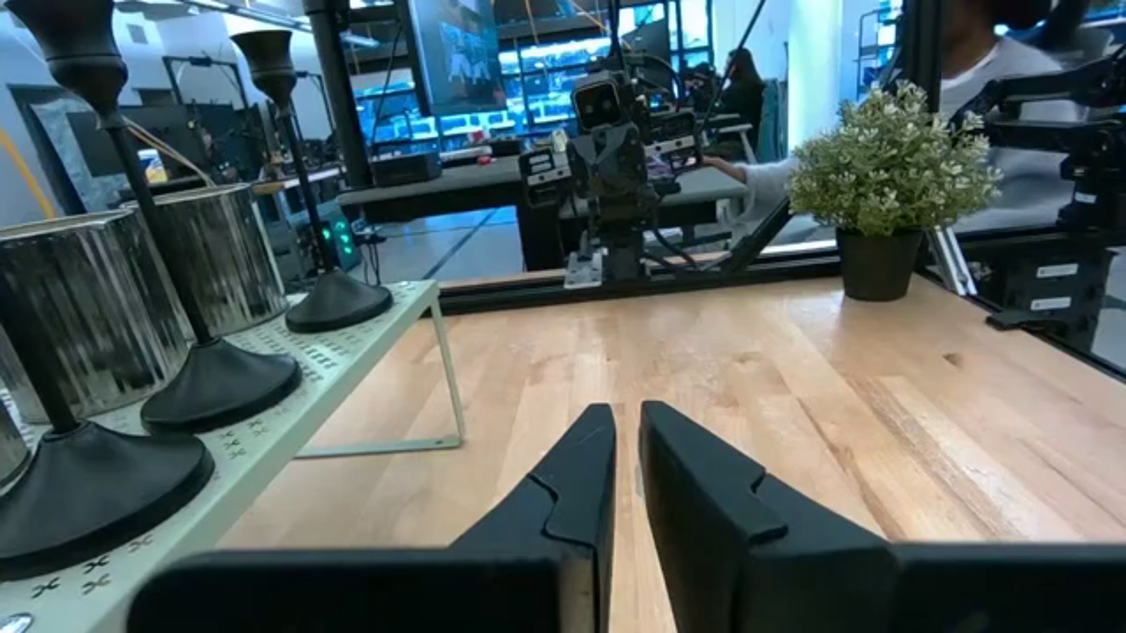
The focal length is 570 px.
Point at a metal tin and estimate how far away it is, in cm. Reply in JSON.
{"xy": [208, 217], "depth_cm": 35.2}
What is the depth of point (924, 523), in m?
0.32
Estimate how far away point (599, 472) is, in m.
0.07
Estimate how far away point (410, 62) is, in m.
1.00
